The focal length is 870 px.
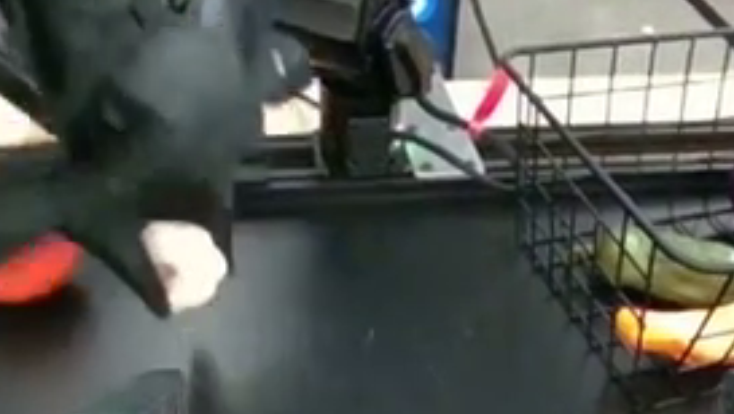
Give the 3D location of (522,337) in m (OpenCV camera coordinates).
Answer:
(0.091, 0.076, 0.505)

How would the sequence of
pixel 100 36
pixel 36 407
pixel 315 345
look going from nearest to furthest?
pixel 100 36 → pixel 36 407 → pixel 315 345

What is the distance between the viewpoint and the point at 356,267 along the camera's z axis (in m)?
0.556

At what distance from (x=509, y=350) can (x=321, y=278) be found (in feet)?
0.415

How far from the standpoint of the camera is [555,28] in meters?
3.032

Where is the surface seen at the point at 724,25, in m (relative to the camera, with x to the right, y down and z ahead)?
(1.256, -0.633, 3.094)

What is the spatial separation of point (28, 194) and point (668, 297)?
1.183 ft

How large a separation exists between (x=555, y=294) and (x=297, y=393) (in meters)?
0.177

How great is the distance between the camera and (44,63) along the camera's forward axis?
35.6cm

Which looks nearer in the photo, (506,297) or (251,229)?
(506,297)

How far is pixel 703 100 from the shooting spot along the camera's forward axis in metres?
0.733

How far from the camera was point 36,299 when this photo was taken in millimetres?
524

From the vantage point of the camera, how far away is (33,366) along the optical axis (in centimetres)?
47.6

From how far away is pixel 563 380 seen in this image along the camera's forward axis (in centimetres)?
47.6

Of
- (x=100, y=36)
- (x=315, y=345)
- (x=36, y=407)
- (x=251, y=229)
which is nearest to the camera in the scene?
(x=100, y=36)

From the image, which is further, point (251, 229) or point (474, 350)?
point (251, 229)

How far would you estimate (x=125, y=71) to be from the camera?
0.354 meters

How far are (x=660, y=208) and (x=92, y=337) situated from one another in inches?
15.30

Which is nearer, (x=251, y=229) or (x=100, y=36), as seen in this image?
(x=100, y=36)

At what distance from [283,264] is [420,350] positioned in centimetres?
11.3

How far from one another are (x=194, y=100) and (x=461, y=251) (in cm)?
27.1

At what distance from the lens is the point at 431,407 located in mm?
458

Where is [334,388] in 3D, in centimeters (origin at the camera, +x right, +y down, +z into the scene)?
(-1.7, 9.8, 46.7)
